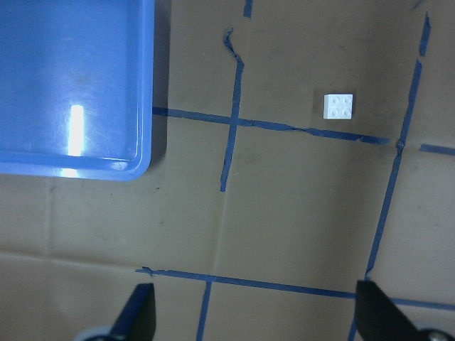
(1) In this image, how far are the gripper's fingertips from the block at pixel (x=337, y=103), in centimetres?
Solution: Roughly 33.3 centimetres.
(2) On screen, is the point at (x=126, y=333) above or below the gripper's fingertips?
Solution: Below.
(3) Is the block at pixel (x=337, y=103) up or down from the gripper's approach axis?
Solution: Up.
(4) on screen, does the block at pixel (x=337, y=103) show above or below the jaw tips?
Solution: Above.
